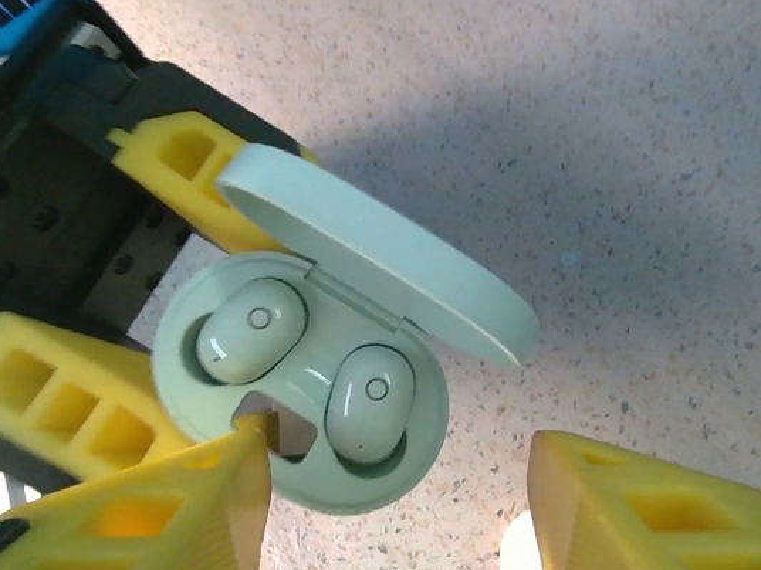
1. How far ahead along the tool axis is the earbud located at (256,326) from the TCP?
1.5cm.
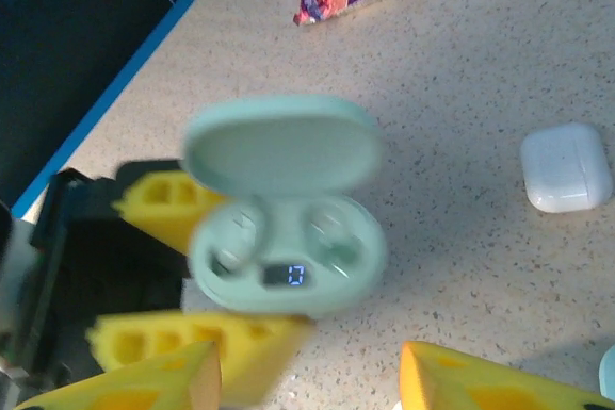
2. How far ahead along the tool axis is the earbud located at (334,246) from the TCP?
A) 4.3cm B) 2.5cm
A
